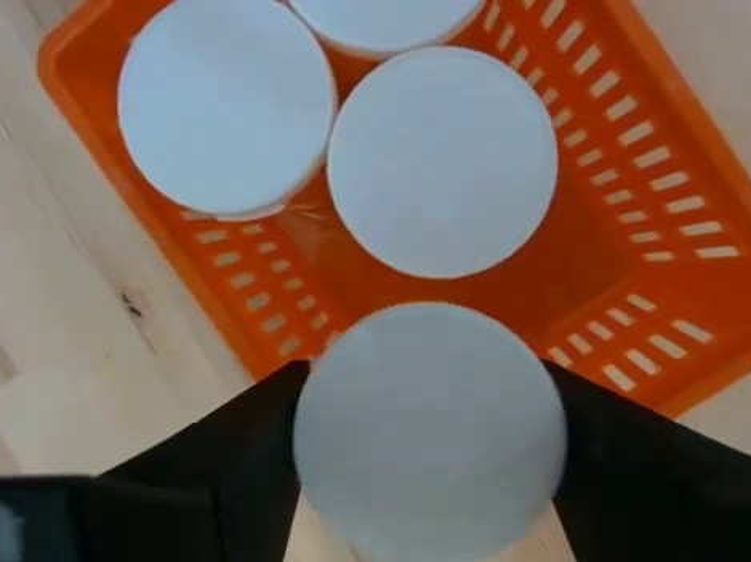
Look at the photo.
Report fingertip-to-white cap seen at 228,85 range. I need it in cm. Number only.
7.3

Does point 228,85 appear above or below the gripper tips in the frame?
above

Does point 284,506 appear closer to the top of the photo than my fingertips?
no

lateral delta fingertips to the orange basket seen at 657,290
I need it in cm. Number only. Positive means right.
7.1

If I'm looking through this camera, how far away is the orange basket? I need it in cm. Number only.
14.9

